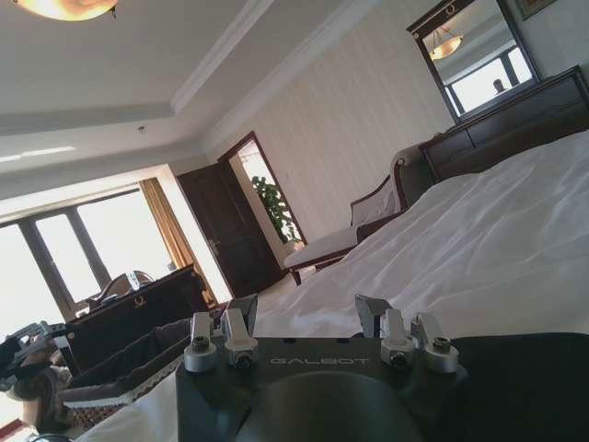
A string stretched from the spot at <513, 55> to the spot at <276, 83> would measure 8 feet.
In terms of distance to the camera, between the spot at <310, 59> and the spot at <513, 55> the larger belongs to the spot at <310, 59>.
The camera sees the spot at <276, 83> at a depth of 14 feet.
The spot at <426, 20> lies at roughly 10 feet from the camera.
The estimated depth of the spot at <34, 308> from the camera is 13 feet.
